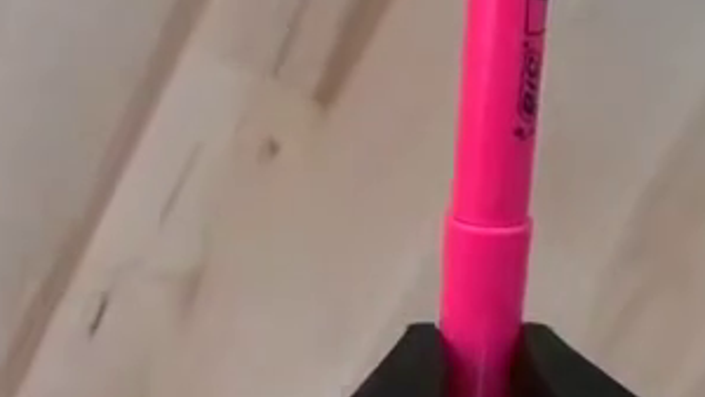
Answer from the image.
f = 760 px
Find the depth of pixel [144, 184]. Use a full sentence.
Along the camera's viewing axis, pixel [144, 184] is 22.3cm out.
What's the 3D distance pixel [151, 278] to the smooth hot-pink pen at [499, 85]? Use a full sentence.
In the real scene, pixel [151, 278] and the smooth hot-pink pen at [499, 85] are separated by 16.2cm, point to point.
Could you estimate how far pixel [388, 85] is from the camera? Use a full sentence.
From the viewpoint of this photo, pixel [388, 85] is 21.3cm away.
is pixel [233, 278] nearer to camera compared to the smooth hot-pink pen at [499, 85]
no
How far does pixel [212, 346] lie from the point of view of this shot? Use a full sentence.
The camera is separated from pixel [212, 346] by 23.0cm.
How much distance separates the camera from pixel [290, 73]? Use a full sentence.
Pixel [290, 73] appears at a camera distance of 21.5cm.
